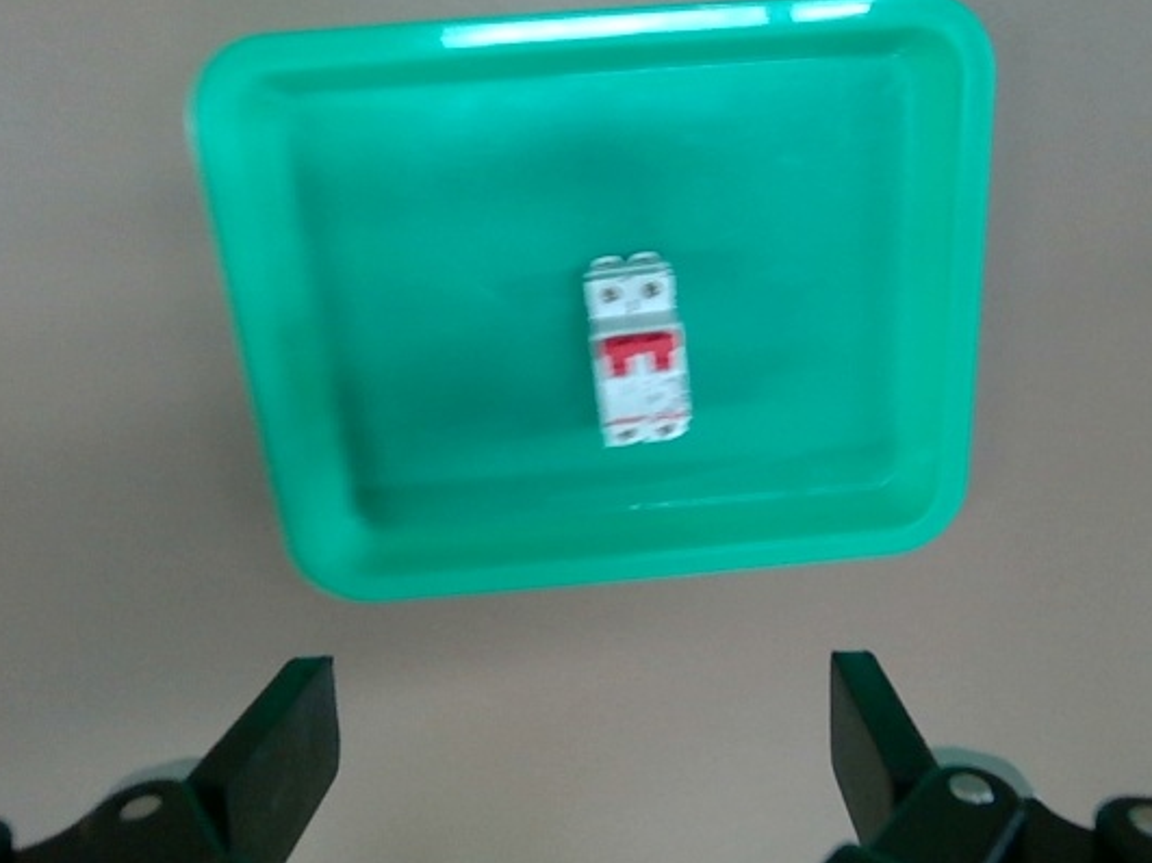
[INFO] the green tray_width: 0.33 m
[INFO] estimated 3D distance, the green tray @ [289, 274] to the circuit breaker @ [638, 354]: 0.17 m
